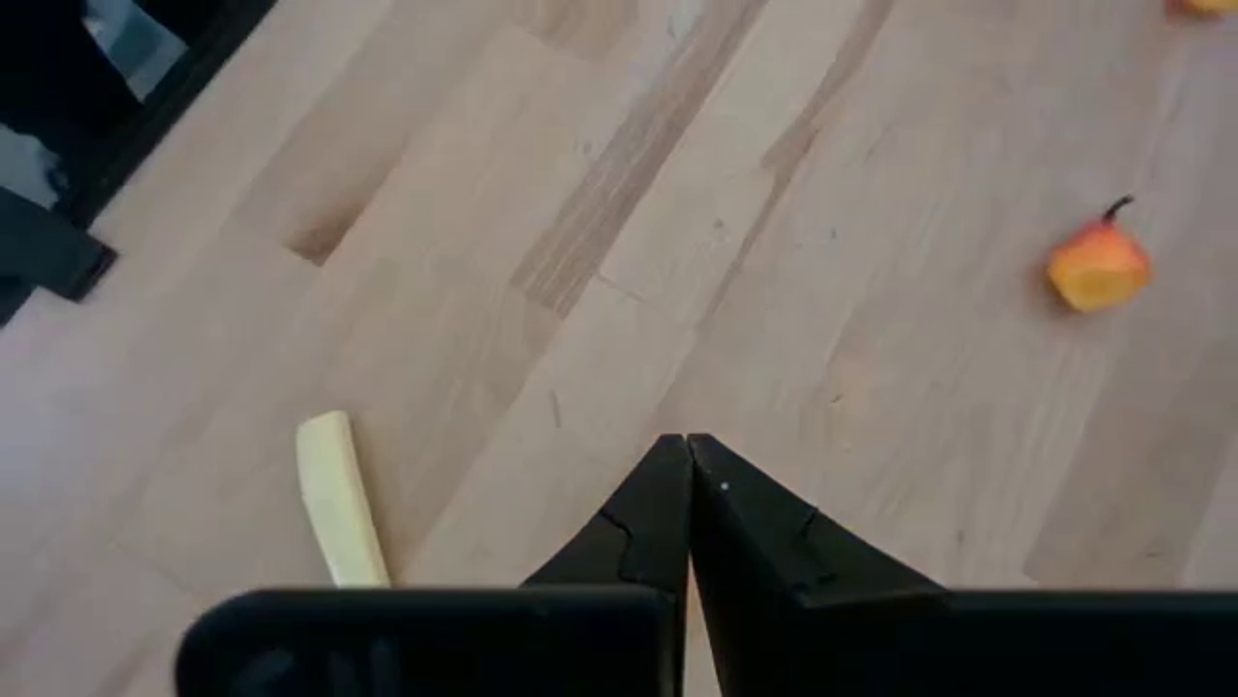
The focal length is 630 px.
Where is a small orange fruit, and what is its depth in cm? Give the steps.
Location: (1097, 264)
Edges: (1084, 230), (1135, 296)
Size in pixels = √((1135 − 1084)² + (296 − 230)²) = 83 px
True size ≈ 2.9 cm
Depth = focal length × true size ÷ size in pixels = 630 × 2.9 ÷ 83 = 22.0 cm
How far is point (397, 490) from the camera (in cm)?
22.9
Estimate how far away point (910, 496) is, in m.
0.227
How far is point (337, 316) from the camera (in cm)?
24.4
